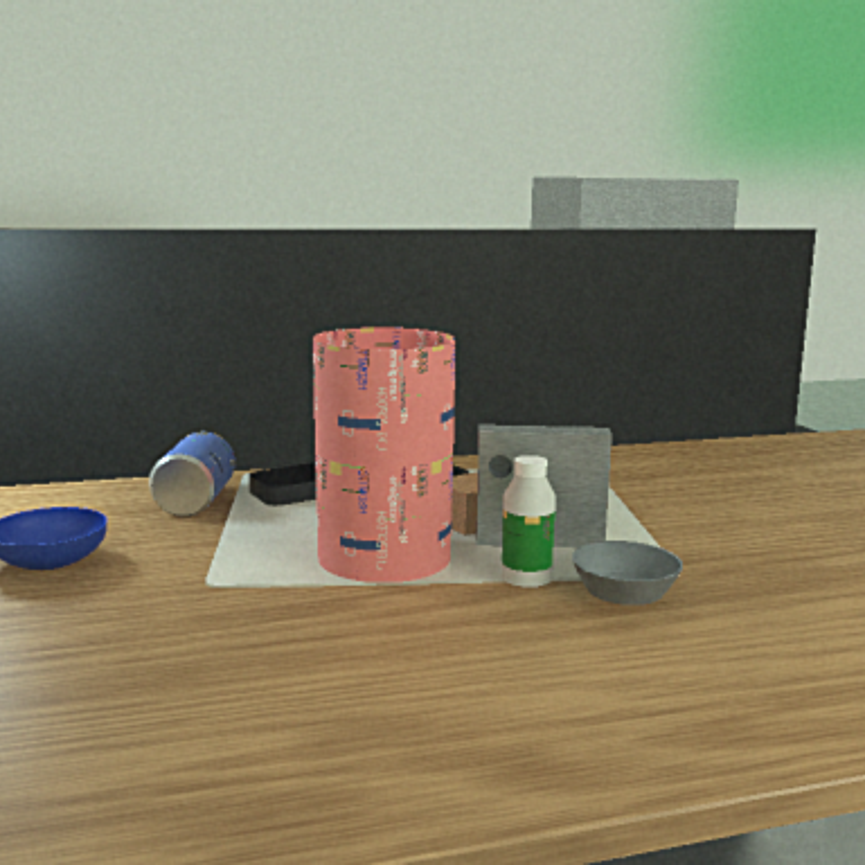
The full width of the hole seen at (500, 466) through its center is 1.0 inches.
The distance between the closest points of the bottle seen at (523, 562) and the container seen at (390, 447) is 2.2 inches.
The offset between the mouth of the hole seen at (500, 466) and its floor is 0.9 inches.
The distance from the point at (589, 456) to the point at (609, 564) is 4.5 inches.
